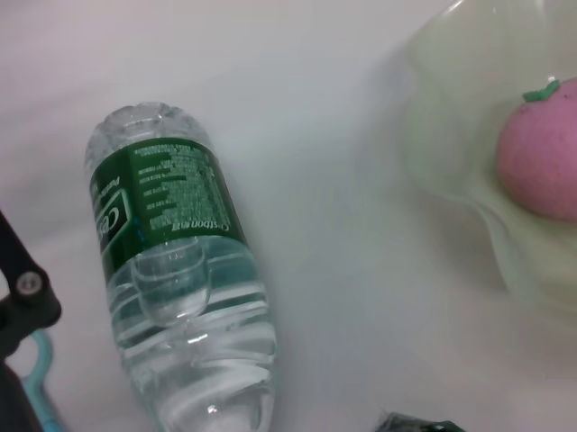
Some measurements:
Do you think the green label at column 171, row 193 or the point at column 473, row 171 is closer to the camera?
The closer one is the green label at column 171, row 193.

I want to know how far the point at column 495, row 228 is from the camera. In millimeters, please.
Close to 254 mm.

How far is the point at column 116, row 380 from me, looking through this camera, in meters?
Looks like 0.236 m.

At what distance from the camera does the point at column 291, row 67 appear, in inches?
Approximately 13.1 in.

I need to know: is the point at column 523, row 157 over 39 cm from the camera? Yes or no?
no

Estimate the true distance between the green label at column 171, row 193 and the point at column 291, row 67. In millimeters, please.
~151 mm

